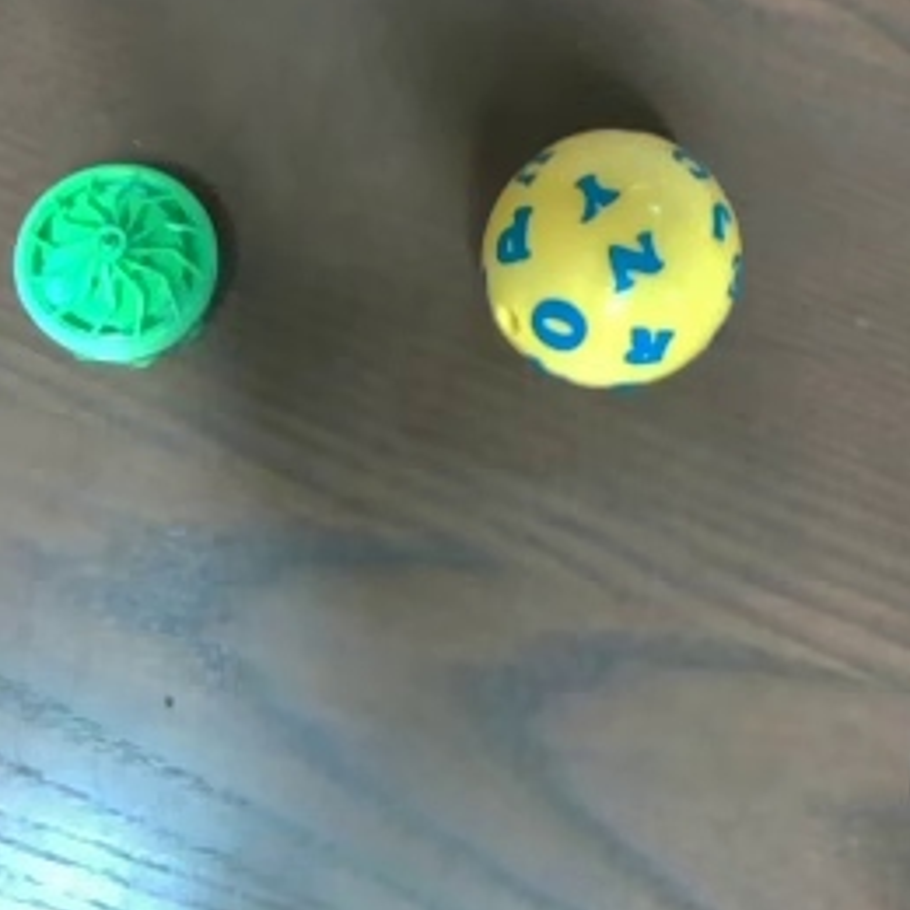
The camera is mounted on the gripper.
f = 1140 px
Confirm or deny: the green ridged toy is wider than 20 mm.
yep
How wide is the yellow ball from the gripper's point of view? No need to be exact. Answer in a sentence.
To fit around the yellow ball, the fingers should spread 61 mm.
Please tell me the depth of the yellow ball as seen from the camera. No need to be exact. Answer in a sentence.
The distance between the lens and the yellow ball is 263 mm.
